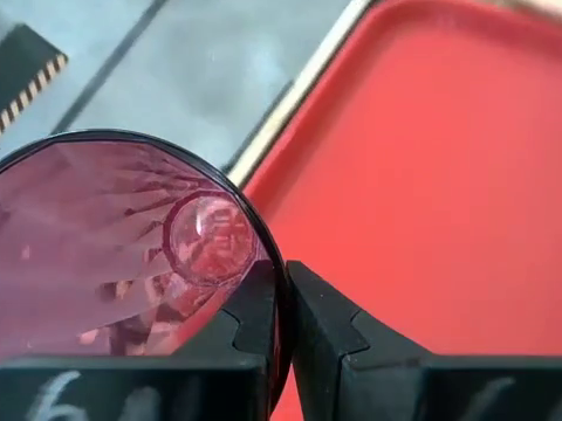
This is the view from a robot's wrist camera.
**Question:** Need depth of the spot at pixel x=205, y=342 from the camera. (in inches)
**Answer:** 2.4 in.

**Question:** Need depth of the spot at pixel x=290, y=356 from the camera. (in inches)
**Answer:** 3.7 in.

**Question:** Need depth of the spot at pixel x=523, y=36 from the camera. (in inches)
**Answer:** 15.7 in.

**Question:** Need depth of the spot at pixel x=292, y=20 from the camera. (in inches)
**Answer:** 60.5 in.

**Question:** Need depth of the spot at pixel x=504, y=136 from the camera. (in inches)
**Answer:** 14.8 in.

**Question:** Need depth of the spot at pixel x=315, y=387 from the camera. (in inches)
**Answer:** 2.9 in.

